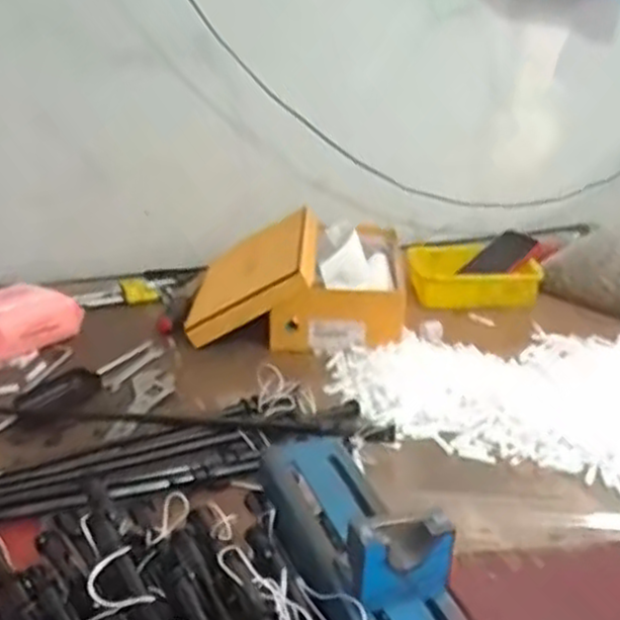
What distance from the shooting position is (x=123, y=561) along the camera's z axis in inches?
22.72

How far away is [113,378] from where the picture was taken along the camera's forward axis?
1067 mm

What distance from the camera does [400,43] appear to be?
168.6 centimetres

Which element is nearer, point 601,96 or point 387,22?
point 387,22

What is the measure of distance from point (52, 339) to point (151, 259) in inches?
25.68

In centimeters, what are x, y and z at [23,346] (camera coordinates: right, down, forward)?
(-39.8, 5.1, 111.0)

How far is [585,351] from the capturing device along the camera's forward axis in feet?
3.792

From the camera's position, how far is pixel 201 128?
1.644 m

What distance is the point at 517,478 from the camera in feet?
2.844

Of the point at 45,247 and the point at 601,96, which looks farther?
the point at 601,96

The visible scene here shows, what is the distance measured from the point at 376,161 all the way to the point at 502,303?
2.275 ft

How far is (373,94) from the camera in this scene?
1755mm

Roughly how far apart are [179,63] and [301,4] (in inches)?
9.83

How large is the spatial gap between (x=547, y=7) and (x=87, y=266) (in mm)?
1163

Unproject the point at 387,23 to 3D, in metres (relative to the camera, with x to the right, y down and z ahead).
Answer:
(0.156, -0.571, 1.634)

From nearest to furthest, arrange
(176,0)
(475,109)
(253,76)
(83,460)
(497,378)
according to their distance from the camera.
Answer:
(83,460)
(497,378)
(176,0)
(253,76)
(475,109)

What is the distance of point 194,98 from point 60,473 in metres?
0.971

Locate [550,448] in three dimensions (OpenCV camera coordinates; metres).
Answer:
(0.279, 0.161, 0.908)

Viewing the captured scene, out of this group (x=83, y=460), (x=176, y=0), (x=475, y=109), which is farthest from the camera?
(x=475, y=109)

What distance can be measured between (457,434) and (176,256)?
1.022 metres

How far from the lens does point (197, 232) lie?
179.3 centimetres

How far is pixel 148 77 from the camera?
4.932ft
